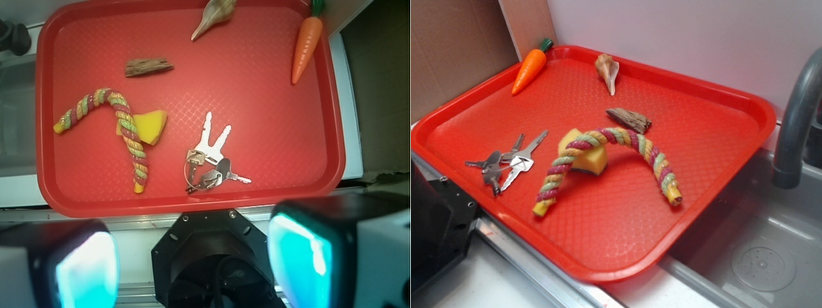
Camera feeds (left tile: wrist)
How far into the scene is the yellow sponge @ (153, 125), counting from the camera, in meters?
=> About 0.279 m.
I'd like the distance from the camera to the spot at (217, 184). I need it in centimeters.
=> About 29.2 cm.
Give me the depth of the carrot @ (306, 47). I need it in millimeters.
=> About 293 mm.
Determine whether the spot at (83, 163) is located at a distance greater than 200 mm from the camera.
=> Yes.
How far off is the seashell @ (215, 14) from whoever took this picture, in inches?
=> About 11.5 in.
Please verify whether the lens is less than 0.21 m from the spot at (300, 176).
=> No.
